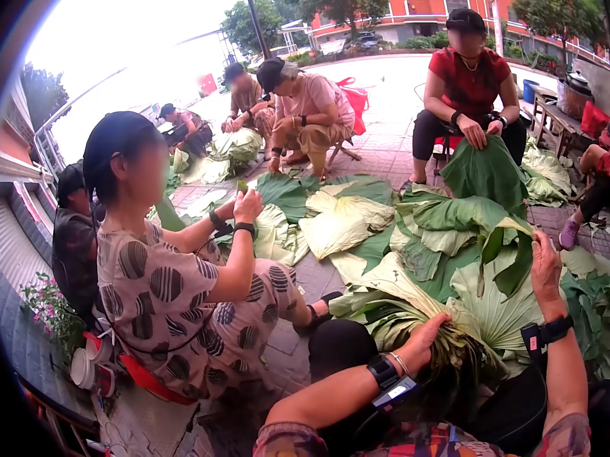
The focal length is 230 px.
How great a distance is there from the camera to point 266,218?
4.267ft

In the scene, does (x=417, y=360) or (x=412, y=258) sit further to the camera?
(x=412, y=258)

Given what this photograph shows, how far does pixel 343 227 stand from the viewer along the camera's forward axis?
3.520ft

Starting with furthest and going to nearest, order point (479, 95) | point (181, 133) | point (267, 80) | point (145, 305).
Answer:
1. point (181, 133)
2. point (267, 80)
3. point (479, 95)
4. point (145, 305)

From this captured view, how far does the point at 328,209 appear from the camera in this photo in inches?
48.57

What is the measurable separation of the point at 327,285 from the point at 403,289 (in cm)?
54.0

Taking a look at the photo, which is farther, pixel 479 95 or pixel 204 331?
pixel 479 95

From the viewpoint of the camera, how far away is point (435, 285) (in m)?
0.741

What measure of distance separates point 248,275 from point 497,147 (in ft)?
3.156

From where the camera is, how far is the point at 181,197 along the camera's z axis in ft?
6.892

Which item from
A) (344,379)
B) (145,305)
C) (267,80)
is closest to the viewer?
(344,379)

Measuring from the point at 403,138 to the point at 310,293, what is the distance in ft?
4.717

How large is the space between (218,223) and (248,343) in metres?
0.404

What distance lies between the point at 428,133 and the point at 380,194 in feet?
1.379

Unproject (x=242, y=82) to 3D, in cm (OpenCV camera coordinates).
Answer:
(-57.5, -121.2, 163.8)

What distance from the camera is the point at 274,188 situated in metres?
1.394

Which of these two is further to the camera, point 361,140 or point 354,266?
point 361,140

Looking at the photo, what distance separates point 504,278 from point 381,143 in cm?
147.9

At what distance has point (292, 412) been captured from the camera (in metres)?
0.260

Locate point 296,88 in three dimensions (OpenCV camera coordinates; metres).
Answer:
(-0.073, -0.792, 1.164)

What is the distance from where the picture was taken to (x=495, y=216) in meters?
0.638

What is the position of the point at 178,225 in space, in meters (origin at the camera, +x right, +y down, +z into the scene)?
(-0.635, -0.015, 1.042)

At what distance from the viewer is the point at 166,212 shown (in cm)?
101.2
